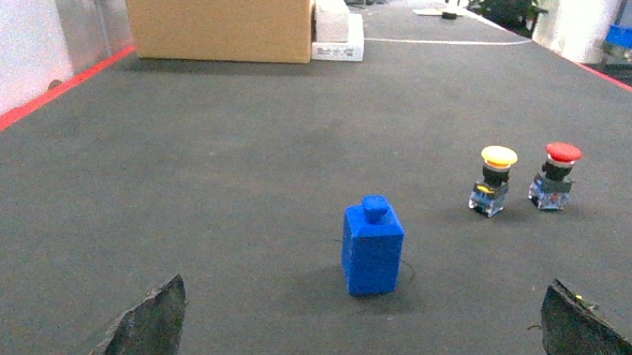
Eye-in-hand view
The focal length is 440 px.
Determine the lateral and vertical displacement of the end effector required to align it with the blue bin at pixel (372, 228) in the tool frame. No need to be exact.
The alignment correction needed for the blue bin at pixel (372, 228) in the tool frame is 3 cm right and 14 cm down.
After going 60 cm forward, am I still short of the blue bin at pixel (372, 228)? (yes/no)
No
